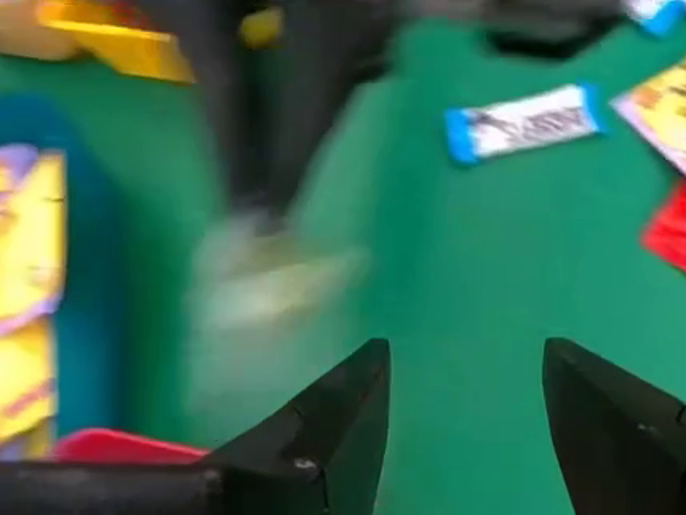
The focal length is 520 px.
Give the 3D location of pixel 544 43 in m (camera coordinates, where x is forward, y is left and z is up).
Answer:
(0.162, -0.065, 0.069)

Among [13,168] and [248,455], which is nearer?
[248,455]

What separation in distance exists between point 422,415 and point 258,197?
0.534 ft

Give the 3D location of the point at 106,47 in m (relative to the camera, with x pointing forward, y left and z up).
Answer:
(0.319, 0.136, 0.122)

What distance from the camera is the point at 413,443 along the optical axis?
0.26m

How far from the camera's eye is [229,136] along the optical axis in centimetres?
14.5

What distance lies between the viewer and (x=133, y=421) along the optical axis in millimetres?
282

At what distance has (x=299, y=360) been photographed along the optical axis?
0.919 ft

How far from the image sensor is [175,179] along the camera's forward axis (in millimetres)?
327

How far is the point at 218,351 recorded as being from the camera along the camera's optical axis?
288mm

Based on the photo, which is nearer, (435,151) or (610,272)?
(610,272)

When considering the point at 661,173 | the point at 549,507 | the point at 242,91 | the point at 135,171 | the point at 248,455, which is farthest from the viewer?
the point at 135,171

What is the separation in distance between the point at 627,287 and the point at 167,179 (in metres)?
0.28

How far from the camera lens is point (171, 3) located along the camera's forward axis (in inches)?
5.13

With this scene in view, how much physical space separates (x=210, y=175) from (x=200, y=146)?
22 millimetres

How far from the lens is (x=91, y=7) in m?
0.33

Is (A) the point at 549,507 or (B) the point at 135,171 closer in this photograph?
(A) the point at 549,507

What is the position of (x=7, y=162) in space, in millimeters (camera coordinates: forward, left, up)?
(303, 181, 51)

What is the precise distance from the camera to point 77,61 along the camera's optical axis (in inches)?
14.38

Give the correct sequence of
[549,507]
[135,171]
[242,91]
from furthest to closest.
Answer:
[135,171]
[549,507]
[242,91]

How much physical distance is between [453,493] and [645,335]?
0.432ft

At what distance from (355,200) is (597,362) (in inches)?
9.06

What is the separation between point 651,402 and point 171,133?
323 millimetres
